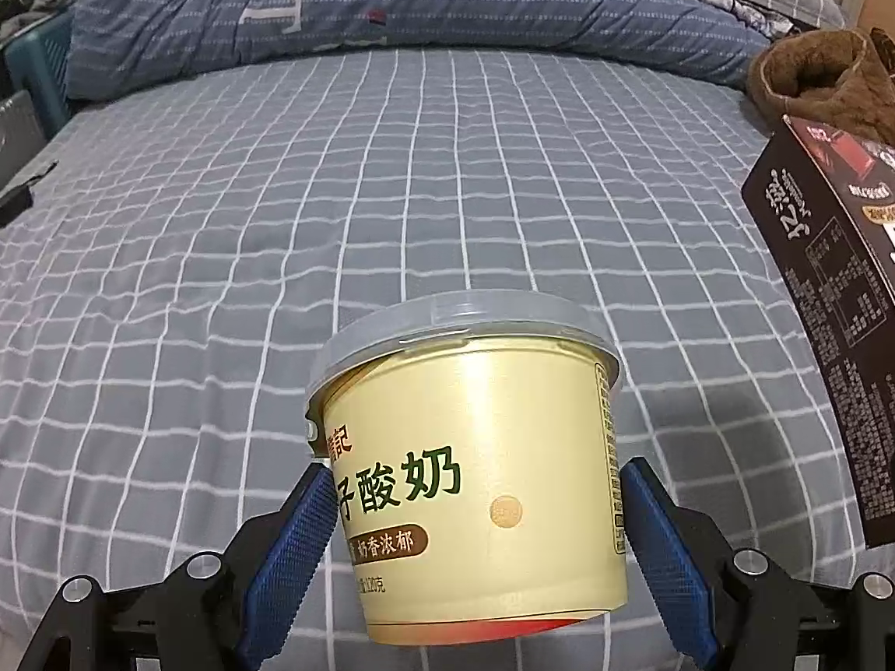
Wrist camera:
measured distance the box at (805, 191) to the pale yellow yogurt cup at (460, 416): 5.5 in
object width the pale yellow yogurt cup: 2.4 in
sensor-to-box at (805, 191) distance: 5.1 in
